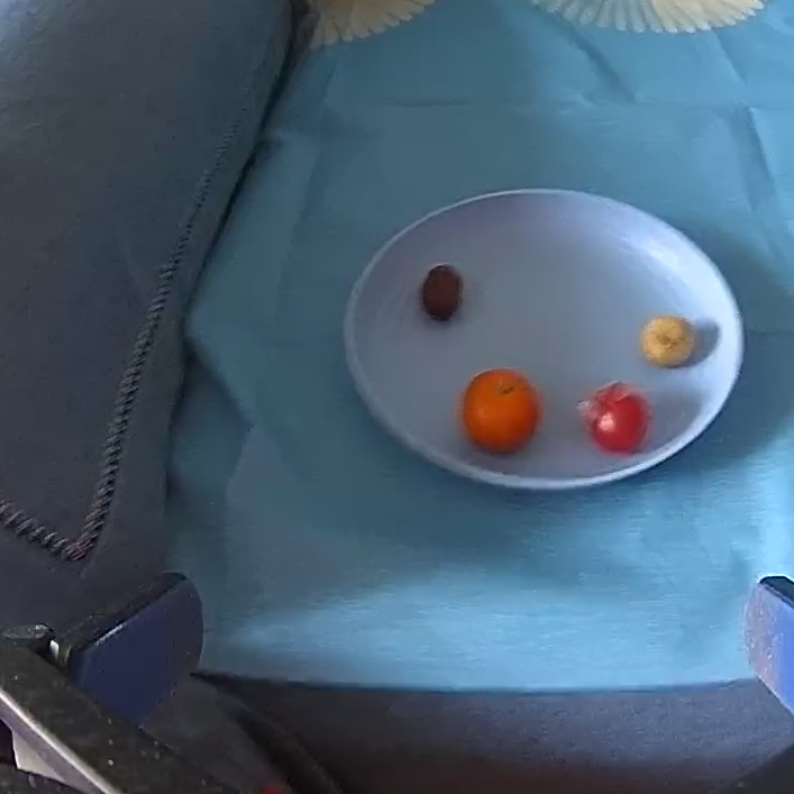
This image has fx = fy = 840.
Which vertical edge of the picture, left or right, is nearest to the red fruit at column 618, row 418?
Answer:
right
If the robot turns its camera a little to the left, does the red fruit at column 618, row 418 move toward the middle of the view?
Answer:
no
